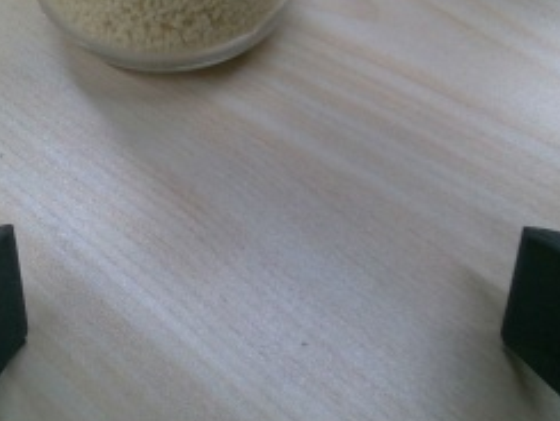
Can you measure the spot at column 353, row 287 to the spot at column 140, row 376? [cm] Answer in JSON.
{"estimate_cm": 4.3}

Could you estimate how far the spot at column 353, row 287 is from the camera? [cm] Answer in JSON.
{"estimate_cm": 9.7}

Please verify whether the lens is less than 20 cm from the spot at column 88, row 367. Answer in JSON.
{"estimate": true}

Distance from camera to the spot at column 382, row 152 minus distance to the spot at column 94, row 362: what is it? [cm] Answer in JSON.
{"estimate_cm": 3.0}

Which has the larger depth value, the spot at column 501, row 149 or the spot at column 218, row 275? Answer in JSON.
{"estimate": "spot at column 501, row 149"}

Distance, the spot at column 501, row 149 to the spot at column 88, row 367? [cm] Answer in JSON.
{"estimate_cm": 9.9}

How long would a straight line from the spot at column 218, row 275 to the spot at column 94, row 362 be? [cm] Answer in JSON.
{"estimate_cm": 2.7}

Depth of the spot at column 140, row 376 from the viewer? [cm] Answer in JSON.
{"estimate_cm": 8.4}

